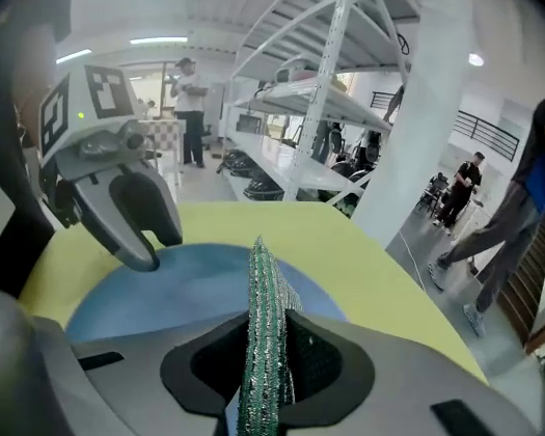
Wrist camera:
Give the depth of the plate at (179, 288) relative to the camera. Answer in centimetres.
13.8
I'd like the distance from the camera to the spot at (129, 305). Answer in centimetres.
10.2
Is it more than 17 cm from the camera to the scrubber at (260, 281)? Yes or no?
no
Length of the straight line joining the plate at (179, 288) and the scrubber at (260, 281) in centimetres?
10.1
